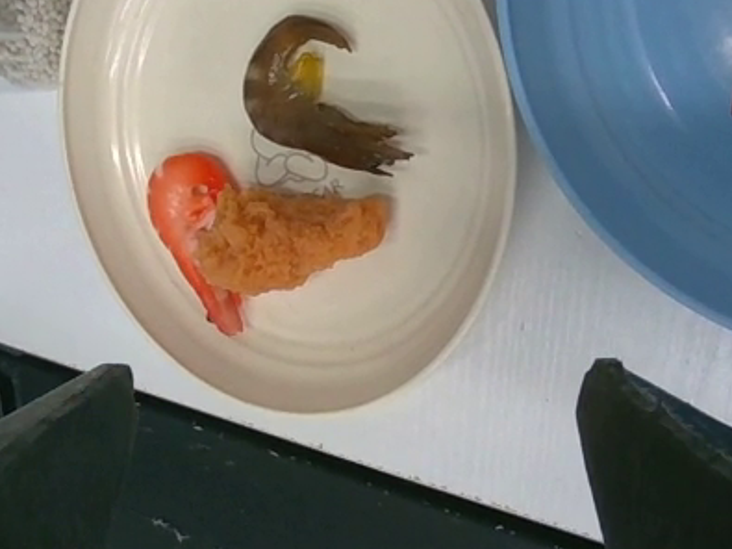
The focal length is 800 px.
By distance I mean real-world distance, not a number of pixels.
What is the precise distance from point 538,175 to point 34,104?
0.820 ft

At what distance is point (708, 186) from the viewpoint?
8.75 inches

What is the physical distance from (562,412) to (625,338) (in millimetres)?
36

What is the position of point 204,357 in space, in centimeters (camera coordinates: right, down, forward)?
(-6.6, 3.4, 32.9)

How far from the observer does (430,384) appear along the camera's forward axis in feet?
0.978

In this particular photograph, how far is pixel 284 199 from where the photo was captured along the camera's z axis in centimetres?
29.0

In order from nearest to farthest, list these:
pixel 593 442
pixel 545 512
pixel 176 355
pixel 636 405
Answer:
1. pixel 636 405
2. pixel 593 442
3. pixel 545 512
4. pixel 176 355

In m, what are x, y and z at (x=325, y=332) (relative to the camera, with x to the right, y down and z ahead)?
(-0.016, 0.023, 0.309)

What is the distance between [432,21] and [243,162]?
96mm

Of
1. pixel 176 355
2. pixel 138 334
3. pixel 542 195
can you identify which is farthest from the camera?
pixel 138 334

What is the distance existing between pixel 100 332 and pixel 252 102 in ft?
0.528

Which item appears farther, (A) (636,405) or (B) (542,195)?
(B) (542,195)

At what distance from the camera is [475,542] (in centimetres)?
30.5

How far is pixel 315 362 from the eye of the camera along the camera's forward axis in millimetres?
311

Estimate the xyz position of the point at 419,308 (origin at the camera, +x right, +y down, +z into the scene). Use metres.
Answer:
(0.019, 0.012, 0.283)

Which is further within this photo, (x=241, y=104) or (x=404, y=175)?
(x=241, y=104)

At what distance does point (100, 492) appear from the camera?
0.129 meters

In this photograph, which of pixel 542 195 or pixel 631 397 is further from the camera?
pixel 542 195

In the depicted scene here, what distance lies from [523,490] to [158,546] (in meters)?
0.214

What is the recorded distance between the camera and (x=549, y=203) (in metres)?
0.257

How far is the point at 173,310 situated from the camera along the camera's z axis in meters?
0.338

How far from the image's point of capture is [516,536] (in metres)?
0.296
